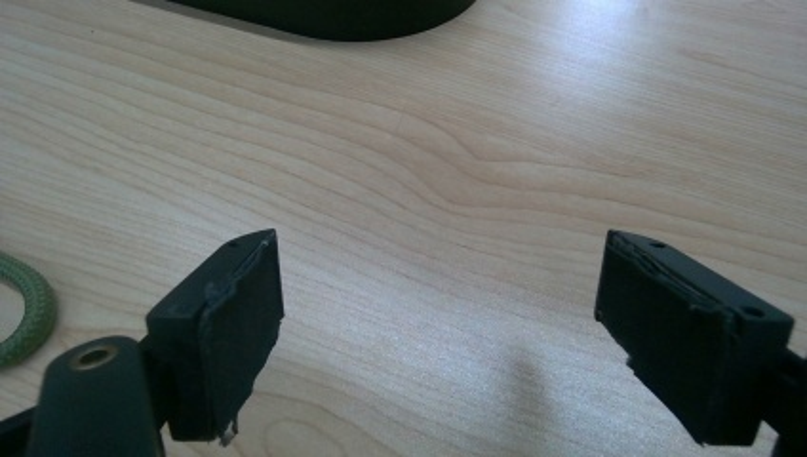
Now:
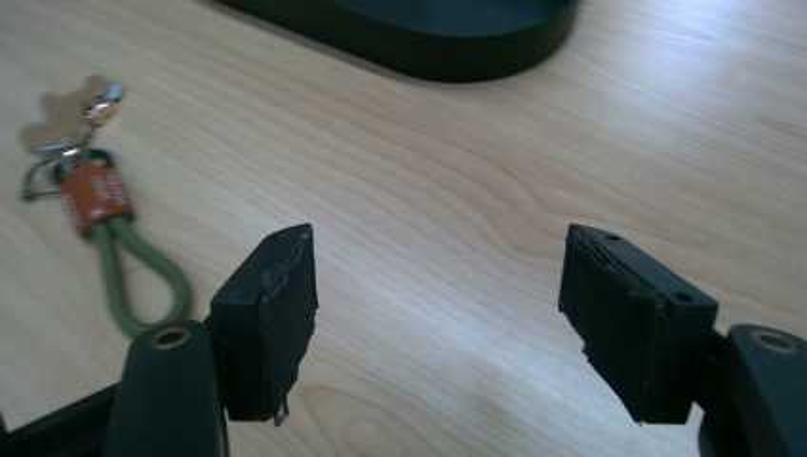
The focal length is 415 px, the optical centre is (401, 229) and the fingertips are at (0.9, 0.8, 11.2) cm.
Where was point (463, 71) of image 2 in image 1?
[375, 28]
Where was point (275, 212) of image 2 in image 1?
[165, 194]
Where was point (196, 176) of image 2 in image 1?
[64, 164]
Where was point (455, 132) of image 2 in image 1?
[371, 89]
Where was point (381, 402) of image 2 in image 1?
[308, 397]
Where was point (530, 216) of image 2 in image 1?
[462, 166]
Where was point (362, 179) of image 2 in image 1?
[269, 148]
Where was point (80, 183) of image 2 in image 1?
out of view
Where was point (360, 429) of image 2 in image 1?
[285, 435]
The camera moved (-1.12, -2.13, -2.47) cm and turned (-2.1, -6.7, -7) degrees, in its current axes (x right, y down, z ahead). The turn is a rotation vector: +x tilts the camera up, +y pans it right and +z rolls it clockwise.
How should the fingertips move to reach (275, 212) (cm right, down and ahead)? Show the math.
Match in image 1: (165, 194)
Lens distortion: small
Corrected for the turn = (165, 194) rotated by (2.1, 6.7, 7) degrees = (231, 157)
Parallax in y = 157 - 212 = -55 px
Pixels from centre = 157 - 229 = -72 px
Depth = (focal length * move down - pixels from centre * move ahead) / parallax = (415 * (-2.13) - (-72) * (-2.47)) / (-55) = (-883.95 - 177.84) / (-55) = -1061.79 / (-55) = 19.3 cm
Right of the camera = (x - centre x) * depth / focal length = (275 - 401) * 19.3 / 415 = -5.9 cm
Down from the camera = (y - centre y) * depth / focal length = (212 - 229) * 19.3 / 415 = -0.8 cm
From the fingertips = (right, down, depth) - fingertips = (-5.9, -0.8, 19.3) - (0.9, 0.8, 11.2) = (-6.8, -1.6, 8.1) cm
Would closing now pinch that exact spot? no
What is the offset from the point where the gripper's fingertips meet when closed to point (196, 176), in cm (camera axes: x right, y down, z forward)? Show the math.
Match in image 1: (64, 164)
Lens distortion: small
Corrected for the turn = (64, 164) rotated by (2.1, 6.7, 7) degrees = (146, 119)
Parallax in y = 119 - 176 = -57 px
Pixels from centre = 119 - 229 = -110 px
Depth = (focal length * move down - pixels from centre * move ahead) / parallax = (415 * (-2.13) - (-110) * (-2.47)) / (-57) = (-883.95 - 271.7) / (-57) = -1155.65 / (-57) = 20.3 cm
Right of the camera = (x - centre x) * depth / focal length = (196 - 401) * 20.3 / 415 = -10.0 cm
Down from the camera = (y - centre y) * depth / focal length = (176 - 229) * 20.3 / 415 = -2.6 cm
From the fingertips = (right, down, depth) - fingertips = (-10.0, -2.6, 20.3) - (0.9, 0.8, 11.2) = (-10.9, -3.4, 9.1) cm
Would closing now pinch that exact spot? no
